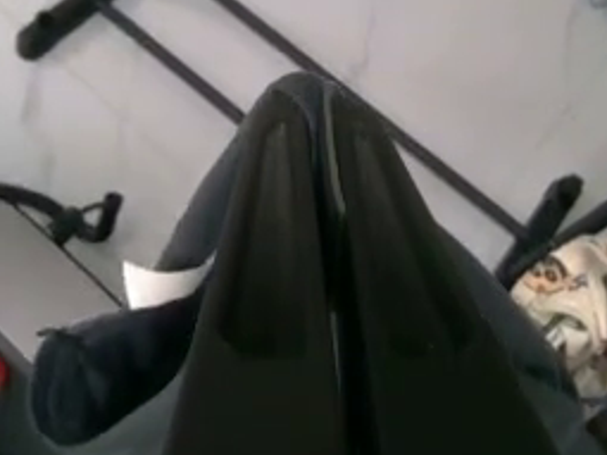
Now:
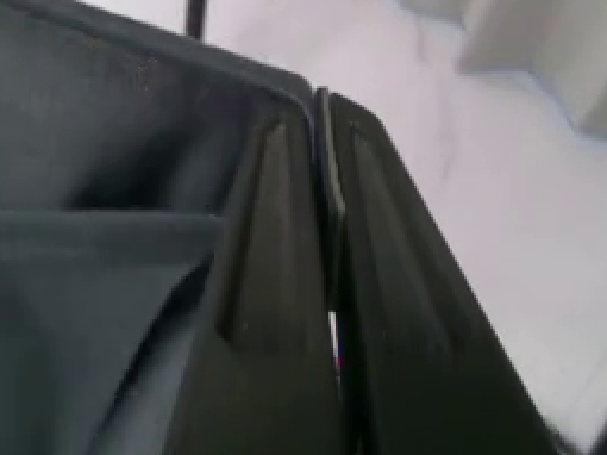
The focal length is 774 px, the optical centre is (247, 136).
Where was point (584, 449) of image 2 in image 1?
[522, 219]
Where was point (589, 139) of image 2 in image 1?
out of view
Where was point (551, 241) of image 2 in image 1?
[495, 34]
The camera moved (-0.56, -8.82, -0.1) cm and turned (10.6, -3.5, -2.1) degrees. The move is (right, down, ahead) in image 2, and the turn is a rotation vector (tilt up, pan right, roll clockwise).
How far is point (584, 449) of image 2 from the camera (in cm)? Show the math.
Same point in image 1: (522, 219)
Lens distortion: small
Without the rotation = (522, 219) rotated by (-10.6, 3.5, 2.1) degrees = (583, 384)
Parallax in y = 384 - 449 = -65 px
Pixels from centre = 384 - 136 = 248 px
Depth = (focal length * move down - pixels from centre * move ahead) / parallax = (774 * (-8.82) - 248 * (-0.1)) / (-65) = (-6826.68 - (-24.8)) / (-65) = -6801.88 / (-65) = 104.6 cm
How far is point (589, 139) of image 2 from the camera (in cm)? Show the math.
Same point in image 1: out of view, so can't triangulate
Estimated depth ≈ 139.1 cm
